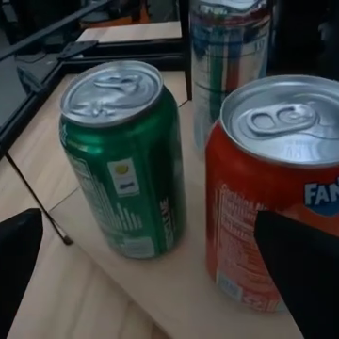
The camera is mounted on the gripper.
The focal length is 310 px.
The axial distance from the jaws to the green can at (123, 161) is 4.1 cm.
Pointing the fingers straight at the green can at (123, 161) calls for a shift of 1.1 cm to the left and 1.1 cm up.
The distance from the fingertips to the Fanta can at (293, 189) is 5.0 cm.
